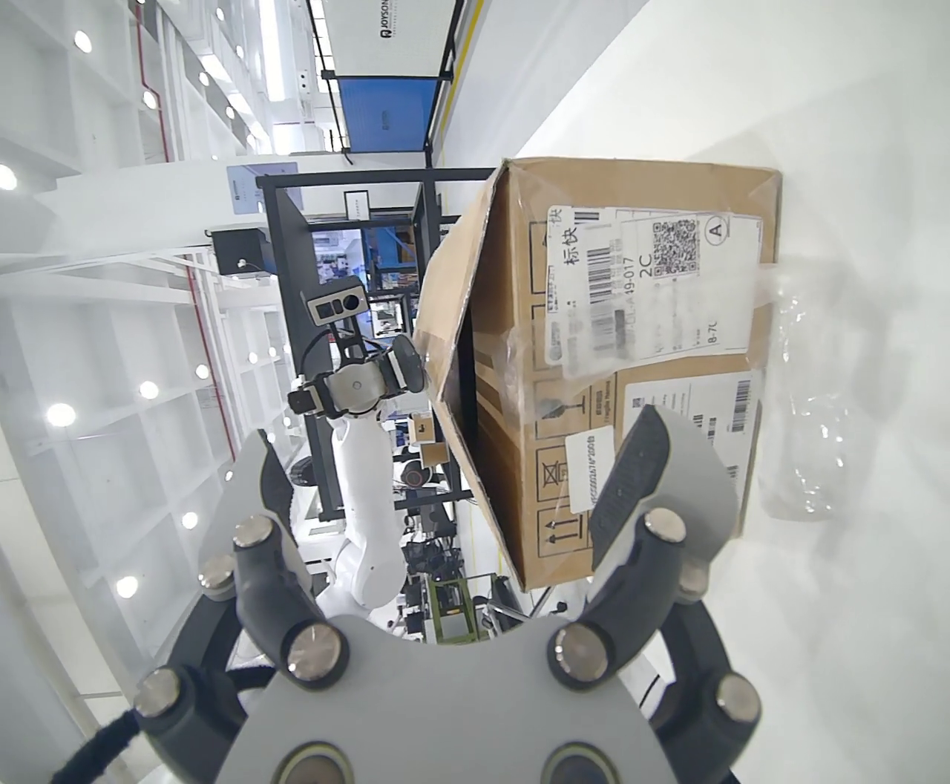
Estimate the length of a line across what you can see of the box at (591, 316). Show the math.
Actual size ≈ 24.5 cm
Opposite edges: (571, 579), (604, 160)
Size in pixels = √((604 - 571)² + (579 - 160)²) = 420 px
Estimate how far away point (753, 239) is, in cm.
19.0
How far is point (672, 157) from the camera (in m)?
0.26
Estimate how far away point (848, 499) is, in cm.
17.9
